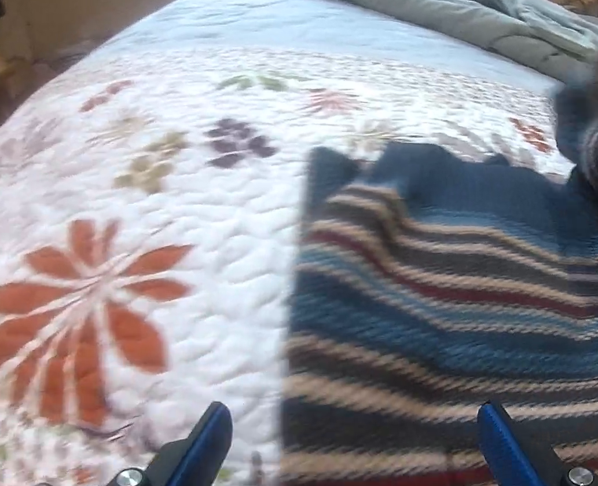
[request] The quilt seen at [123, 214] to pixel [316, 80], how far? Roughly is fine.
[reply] I get 13 in.
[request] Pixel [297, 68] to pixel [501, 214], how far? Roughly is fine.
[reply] I get 16 in.
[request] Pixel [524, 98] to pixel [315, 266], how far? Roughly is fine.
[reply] I get 23 in.
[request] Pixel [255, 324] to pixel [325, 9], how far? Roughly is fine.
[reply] I get 40 in.
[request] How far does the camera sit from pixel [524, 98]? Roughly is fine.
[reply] The depth is 20 in.
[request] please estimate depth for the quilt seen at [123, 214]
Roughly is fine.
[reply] The depth is 10 in.
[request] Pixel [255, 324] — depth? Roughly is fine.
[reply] Estimated at 8 in.
